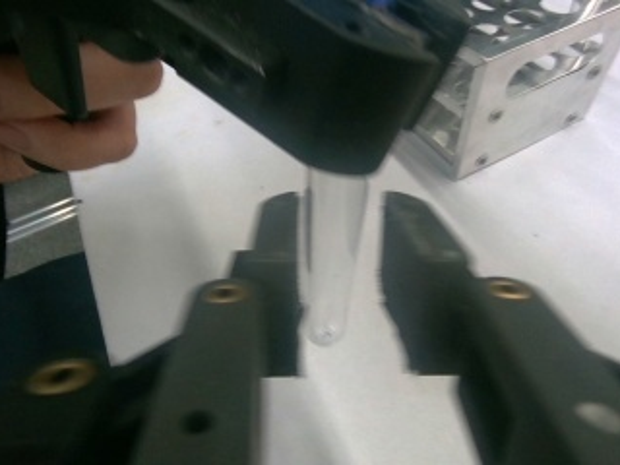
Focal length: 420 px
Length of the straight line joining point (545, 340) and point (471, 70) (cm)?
16.9 cm
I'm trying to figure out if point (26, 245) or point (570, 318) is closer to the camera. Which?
Point (570, 318)
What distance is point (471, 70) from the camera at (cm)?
19.6 cm
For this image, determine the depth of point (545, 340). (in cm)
6.0 cm
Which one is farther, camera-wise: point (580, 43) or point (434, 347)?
Point (580, 43)
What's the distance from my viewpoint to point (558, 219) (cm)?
21.8 cm
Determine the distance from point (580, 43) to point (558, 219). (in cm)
9.1 cm
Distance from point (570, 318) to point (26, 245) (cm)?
126.6 cm
